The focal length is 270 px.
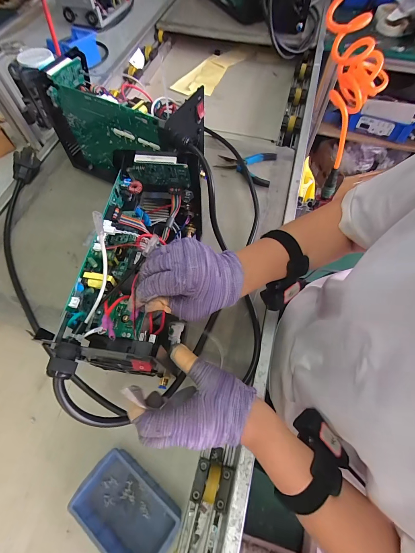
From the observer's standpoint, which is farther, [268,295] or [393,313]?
[268,295]

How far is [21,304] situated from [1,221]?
21.9cm

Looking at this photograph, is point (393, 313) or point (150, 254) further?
point (150, 254)

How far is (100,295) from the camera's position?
29.6 centimetres

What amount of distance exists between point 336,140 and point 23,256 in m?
1.359

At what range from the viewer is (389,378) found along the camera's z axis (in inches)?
9.04

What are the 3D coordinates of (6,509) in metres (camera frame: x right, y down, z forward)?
(-0.312, 0.361, 0.412)

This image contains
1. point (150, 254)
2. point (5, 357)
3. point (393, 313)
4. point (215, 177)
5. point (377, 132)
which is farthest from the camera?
point (377, 132)

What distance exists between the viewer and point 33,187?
0.611 m

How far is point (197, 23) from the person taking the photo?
108.3 centimetres

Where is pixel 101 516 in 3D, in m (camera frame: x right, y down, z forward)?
(-0.161, 0.363, 0.402)

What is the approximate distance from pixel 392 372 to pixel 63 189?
0.672m

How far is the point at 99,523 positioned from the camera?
396mm

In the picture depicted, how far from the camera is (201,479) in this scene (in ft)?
1.276

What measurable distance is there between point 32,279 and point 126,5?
1.386 m

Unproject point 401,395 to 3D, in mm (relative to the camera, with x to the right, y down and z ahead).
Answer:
(157, 97, 216)

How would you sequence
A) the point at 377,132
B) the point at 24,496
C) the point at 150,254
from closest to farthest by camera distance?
the point at 150,254, the point at 24,496, the point at 377,132

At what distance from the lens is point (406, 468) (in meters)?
0.207

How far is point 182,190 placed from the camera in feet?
1.422

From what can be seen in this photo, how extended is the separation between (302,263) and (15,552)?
0.590m

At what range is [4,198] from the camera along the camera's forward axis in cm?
59.9

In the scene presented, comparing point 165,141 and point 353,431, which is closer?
point 353,431

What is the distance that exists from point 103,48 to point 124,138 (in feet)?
2.474
